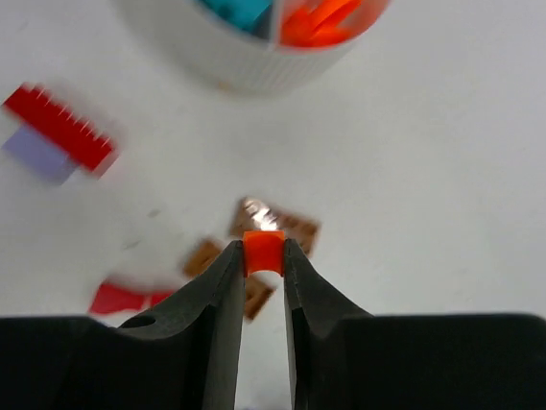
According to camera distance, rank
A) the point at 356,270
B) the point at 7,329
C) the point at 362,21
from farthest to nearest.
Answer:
the point at 356,270 > the point at 362,21 > the point at 7,329

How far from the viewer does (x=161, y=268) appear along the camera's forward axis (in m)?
0.273

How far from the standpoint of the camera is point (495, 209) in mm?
353

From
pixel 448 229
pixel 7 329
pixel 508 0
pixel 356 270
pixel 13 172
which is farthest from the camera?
pixel 508 0

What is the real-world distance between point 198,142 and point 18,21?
0.143m

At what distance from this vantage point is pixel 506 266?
0.355 m

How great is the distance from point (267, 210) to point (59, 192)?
0.146 m

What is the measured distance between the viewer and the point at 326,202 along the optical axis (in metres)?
0.308

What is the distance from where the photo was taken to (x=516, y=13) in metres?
0.369

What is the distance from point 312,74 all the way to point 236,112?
0.222 ft

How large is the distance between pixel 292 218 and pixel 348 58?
145 millimetres

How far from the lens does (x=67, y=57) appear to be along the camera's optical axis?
261 millimetres

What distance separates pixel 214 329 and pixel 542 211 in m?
0.395

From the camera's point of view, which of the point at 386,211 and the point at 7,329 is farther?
the point at 386,211

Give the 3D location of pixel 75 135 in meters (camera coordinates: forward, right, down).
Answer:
(0.233, -0.122, -0.043)

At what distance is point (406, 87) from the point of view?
0.332m

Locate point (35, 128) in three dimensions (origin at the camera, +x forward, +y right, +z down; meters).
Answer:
(0.227, -0.143, -0.046)

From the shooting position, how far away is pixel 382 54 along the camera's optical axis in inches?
12.85

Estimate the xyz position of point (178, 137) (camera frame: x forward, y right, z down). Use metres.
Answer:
(0.279, -0.070, -0.049)

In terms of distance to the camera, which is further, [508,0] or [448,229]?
[508,0]

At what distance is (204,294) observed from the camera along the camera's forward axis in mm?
93

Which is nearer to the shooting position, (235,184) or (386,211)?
(235,184)

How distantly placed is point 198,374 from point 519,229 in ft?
1.249
